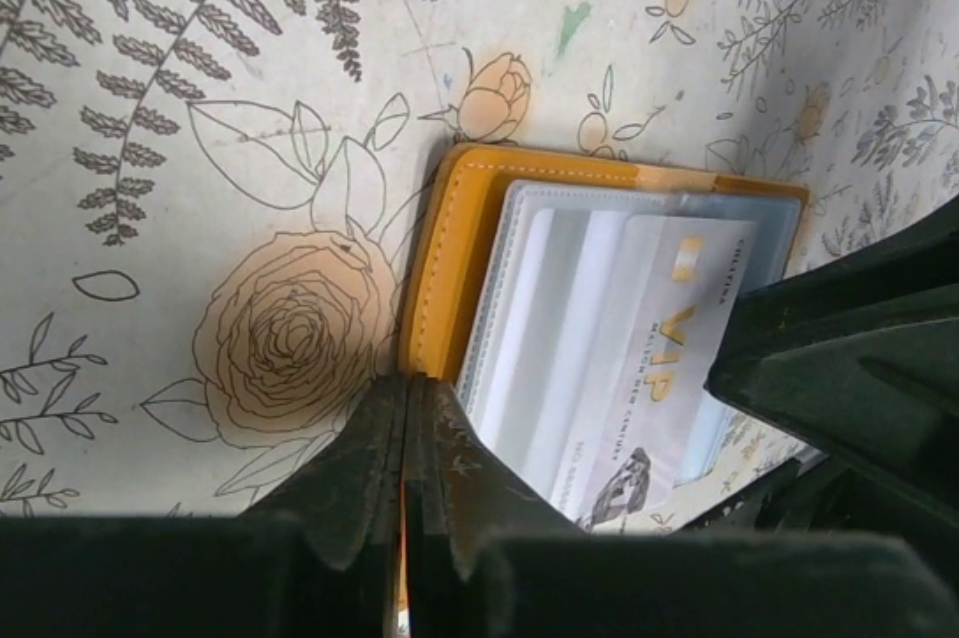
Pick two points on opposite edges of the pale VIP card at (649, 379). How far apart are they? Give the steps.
Actual size ≈ 8.7 cm
Edges: (609, 518), (696, 219)
Apparent size = sqrt((696 - 609)^2 + (518 - 219)^2) = 311 px
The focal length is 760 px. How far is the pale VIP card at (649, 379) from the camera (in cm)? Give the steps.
Distance from the camera = focal length * actual size / apparent size = 760 * 8.7 / 311 = 21.3 cm
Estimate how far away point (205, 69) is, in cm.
10.5
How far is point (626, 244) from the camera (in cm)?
17.1
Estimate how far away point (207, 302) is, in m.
0.12
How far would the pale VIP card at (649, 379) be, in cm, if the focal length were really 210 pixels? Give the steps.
Distance from the camera = focal length * actual size / apparent size = 210 * 8.7 / 311 = 5.9 cm
